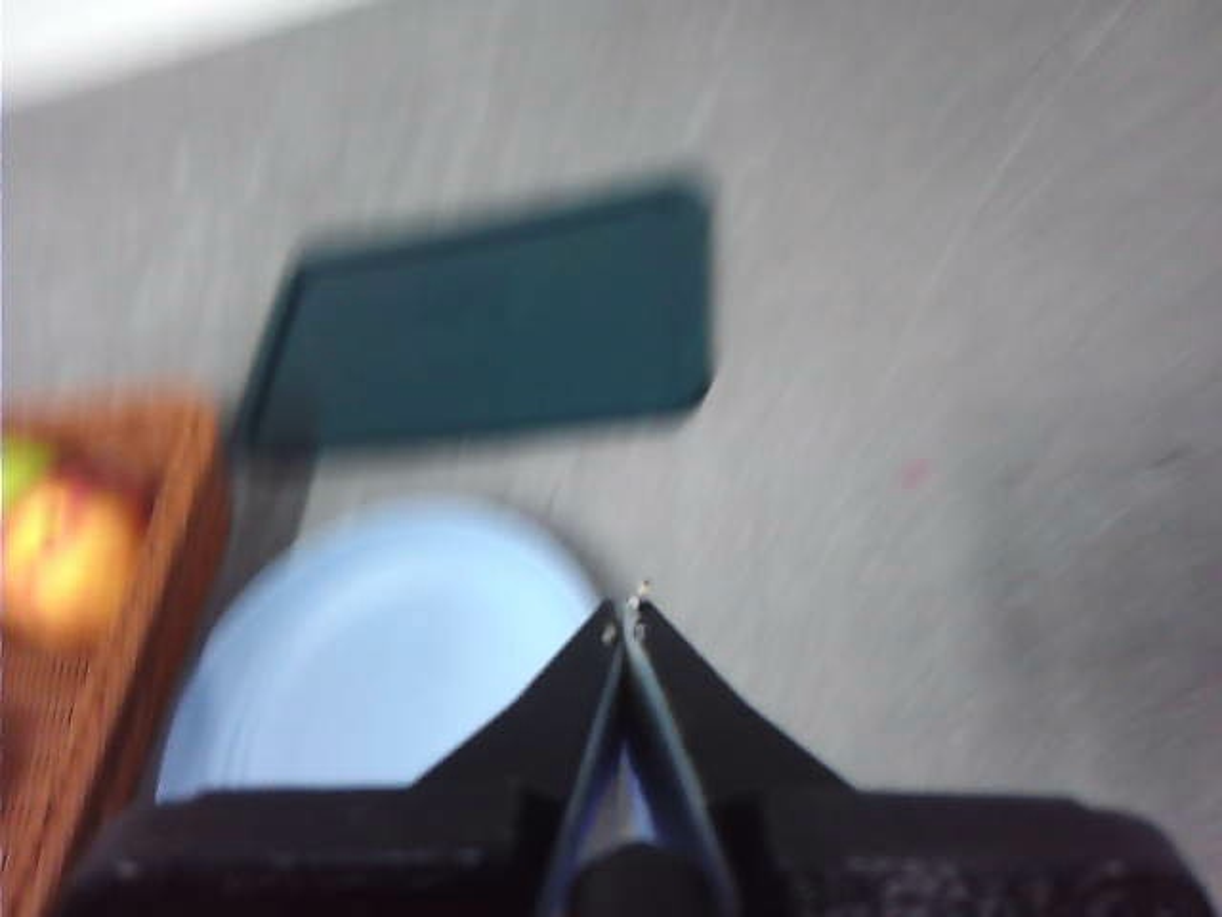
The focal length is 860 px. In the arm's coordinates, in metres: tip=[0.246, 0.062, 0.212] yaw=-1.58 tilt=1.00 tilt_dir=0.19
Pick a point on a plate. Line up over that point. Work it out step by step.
Plate: at (401, 629)
Going straight down, the gripper lands at: (787, 856)
Error right in the picture ≈ -0.164 m
Error up in the picture ≈ 0.099 m
Picture right, in the arm's axes = (cos(yaw), sin(yaw)) = (cos(-1.58), sin(-1.58)) = (-0.009, -1.000)
Picture up, in the arm's axes = (-sin(yaw), cos(yaw)) = (1.000, -0.009)
Move = error right × picture right + error up × picture up = -0.164 × (-0.009, -1.000) + 0.099 × (1.000, -0.009) = (0.100, 0.163) m
Goal = tip + move = (0.246, 0.062) + (0.100, 0.163) = (0.346, 0.225) m
Length of the move = √(0.100² + 0.163²) = 0.191 m
Already lined up (within 0.02 m)? 0.191 ≥ 0.02, so no
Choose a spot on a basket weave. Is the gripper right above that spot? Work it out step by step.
Basket weave: at (83, 717)
Going straight down, the gripper lands at: (787, 856)
Error right in the picture ≈ -0.268 m
Error up in the picture ≈ 0.052 m
Picture right, in the arm's axes = (cos(yaw), sin(yaw)) = (cos(-1.58), sin(-1.58)) = (-0.009, -1.000)
Picture up, in the arm's axes = (-sin(yaw), cos(yaw)) = (1.000, -0.009)
Move = error right × picture right + error up × picture up = -0.268 × (-0.009, -1.000) + 0.052 × (1.000, -0.009) = (0.054, 0.268) m
Goal = tip + move = (0.246, 0.062) + (0.054, 0.268) = (0.300, 0.330) m
Length of the move = √(0.054² + 0.268²) = 0.273 m
Lined up (within 0.02 m)? 0.273 ≥ 0.02, so no
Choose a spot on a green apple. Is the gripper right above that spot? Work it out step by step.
Green apple: at (27, 459)
Going straight down, the gripper lands at: (787, 856)
Error right in the picture ≈ -0.358 m
Error up in the picture ≈ 0.188 m
Picture right, in the arm's axes = (cos(yaw), sin(yaw)) = (cos(-1.58), sin(-1.58)) = (-0.009, -1.000)
Picture up, in the arm's axes = (-sin(yaw), cos(yaw)) = (1.000, -0.009)
Move = error right × picture right + error up × picture up = -0.358 × (-0.009, -1.000) + 0.188 × (1.000, -0.009) = (0.191, 0.356) m
Goal = tip + move = (0.246, 0.062) + (0.191, 0.356) = (0.437, 0.418) m
Length of the move = √(0.191² + 0.356²) = 0.404 m
Lined up (within 0.02 m)? 0.404 ≥ 0.02, so no
